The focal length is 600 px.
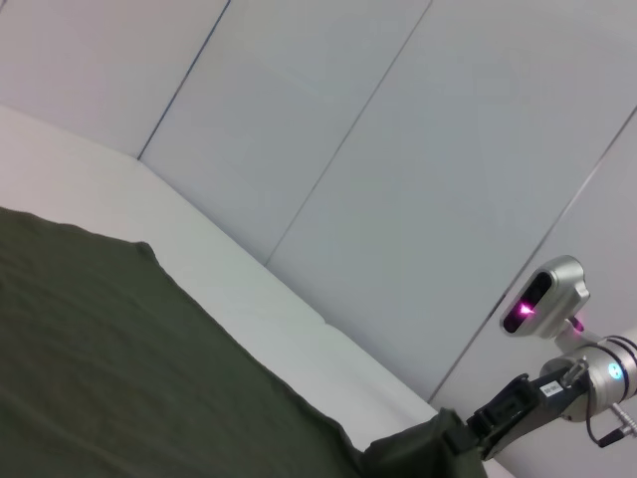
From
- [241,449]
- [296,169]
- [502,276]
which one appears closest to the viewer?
[241,449]

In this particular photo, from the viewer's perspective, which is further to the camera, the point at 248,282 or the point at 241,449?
the point at 248,282

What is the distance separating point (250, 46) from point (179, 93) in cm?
17.4

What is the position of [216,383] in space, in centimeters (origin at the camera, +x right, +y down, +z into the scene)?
(-8.6, 12.8, 55.1)

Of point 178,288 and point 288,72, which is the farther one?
point 288,72

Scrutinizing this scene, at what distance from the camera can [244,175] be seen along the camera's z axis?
1.156 m

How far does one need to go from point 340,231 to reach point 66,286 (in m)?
0.580

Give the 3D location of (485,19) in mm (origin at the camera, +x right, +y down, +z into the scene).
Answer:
(280, -362, 990)

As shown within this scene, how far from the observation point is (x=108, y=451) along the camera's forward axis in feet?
1.243

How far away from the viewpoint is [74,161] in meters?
0.949

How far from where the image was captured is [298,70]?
44.46 inches

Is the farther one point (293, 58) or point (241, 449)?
point (293, 58)

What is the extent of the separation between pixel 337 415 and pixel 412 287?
0.373 meters

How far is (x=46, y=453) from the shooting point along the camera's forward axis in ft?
1.137

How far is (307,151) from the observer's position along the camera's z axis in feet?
3.630

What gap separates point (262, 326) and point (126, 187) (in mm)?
380

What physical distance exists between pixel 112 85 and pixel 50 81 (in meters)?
0.119

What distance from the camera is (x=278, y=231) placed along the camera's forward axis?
3.656 ft

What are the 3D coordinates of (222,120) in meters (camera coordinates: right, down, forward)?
(-0.175, -0.239, 1.187)

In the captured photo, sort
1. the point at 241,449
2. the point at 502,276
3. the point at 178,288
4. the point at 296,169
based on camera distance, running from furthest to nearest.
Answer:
1. the point at 296,169
2. the point at 502,276
3. the point at 178,288
4. the point at 241,449

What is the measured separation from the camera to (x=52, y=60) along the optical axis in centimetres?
100.8

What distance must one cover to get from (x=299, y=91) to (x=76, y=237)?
0.587m

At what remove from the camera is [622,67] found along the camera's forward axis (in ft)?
2.931
